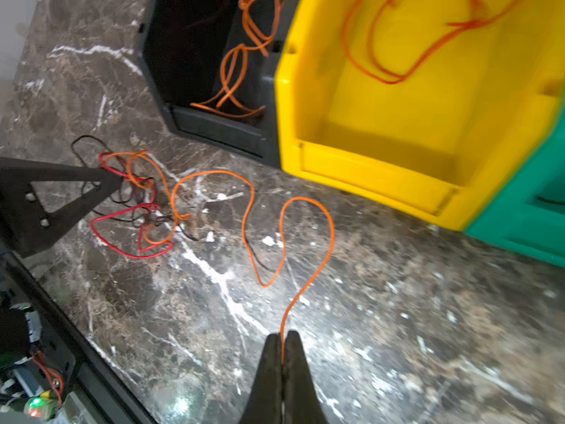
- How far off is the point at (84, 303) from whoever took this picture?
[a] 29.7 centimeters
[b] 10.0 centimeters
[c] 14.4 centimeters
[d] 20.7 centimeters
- a
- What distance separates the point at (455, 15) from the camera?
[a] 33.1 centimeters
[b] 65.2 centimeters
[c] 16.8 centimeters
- c
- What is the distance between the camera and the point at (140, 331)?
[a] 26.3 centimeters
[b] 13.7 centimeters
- a
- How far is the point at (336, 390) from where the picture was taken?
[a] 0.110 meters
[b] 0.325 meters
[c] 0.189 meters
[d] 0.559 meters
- c
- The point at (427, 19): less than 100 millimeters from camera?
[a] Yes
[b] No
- b
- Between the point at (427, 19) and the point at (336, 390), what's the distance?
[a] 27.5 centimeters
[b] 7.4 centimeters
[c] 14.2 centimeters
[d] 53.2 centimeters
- a
